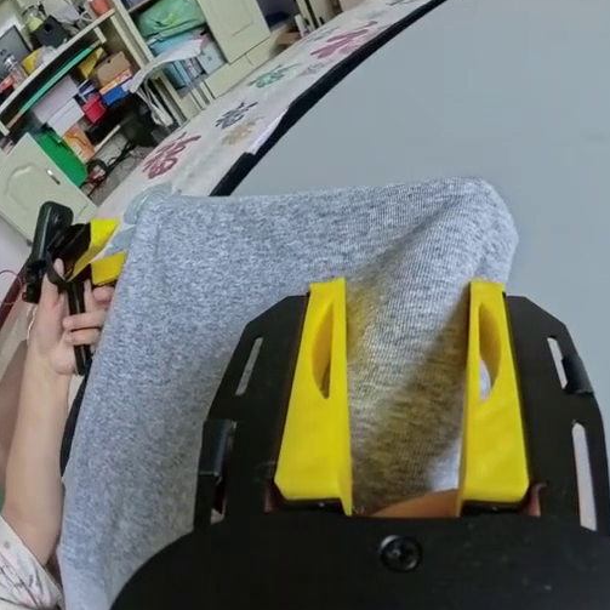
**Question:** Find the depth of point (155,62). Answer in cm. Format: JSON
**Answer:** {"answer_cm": 188.4}

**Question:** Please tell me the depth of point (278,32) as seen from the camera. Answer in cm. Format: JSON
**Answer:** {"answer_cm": 261.0}

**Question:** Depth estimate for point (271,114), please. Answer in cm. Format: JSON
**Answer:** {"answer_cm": 57.8}

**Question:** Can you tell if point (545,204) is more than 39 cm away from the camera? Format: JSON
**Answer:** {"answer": false}

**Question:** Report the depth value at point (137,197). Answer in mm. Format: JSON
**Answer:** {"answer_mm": 667}

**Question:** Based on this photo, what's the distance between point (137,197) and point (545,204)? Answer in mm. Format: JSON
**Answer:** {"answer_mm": 719}

